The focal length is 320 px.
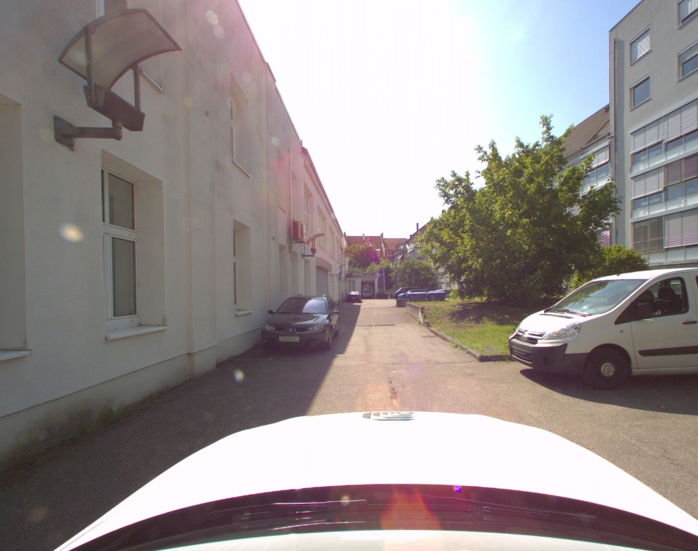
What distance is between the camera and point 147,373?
4887mm

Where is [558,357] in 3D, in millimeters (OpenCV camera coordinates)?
(3261, 1256, 4563)

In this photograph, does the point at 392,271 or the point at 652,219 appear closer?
the point at 652,219

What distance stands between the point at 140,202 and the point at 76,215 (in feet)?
5.49

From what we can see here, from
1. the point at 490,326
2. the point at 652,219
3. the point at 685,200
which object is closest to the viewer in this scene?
the point at 490,326

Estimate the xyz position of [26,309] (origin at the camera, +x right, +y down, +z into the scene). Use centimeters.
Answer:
(-301, 33, 335)

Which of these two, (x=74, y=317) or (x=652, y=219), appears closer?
(x=74, y=317)

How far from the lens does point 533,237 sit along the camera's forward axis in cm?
1358

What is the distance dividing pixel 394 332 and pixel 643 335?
8284mm

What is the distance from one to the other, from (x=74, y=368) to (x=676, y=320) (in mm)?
8068

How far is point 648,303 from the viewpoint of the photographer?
5.19 m

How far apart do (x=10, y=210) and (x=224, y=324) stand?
172 inches

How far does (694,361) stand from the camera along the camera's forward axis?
435 cm

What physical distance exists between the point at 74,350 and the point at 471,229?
12197 millimetres

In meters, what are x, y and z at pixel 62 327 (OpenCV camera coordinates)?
(-2.94, 0.54, 3.65)

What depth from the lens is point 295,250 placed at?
14.3 m

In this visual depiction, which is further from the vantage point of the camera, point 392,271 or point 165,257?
point 392,271

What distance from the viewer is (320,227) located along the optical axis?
83.0 ft

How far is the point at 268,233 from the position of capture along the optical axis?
415 inches

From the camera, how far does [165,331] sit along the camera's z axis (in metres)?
5.32

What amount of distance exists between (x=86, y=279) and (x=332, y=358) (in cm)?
457

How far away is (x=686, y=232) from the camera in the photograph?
54.6 ft

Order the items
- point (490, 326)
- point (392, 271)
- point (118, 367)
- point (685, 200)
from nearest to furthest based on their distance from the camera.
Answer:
point (118, 367) → point (490, 326) → point (685, 200) → point (392, 271)
